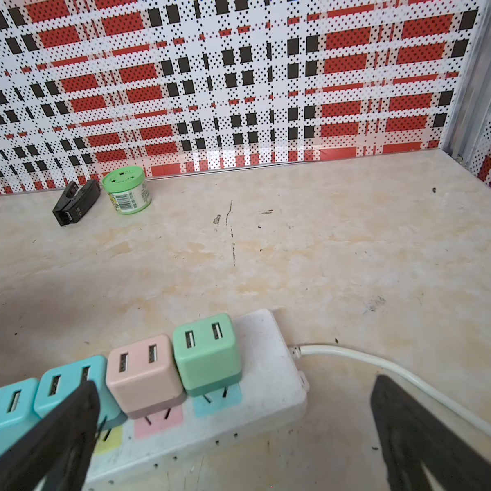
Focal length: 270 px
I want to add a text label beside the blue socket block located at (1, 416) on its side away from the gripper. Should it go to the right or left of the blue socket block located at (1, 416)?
Left.
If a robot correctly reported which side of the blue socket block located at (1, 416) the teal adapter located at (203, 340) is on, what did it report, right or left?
Right.
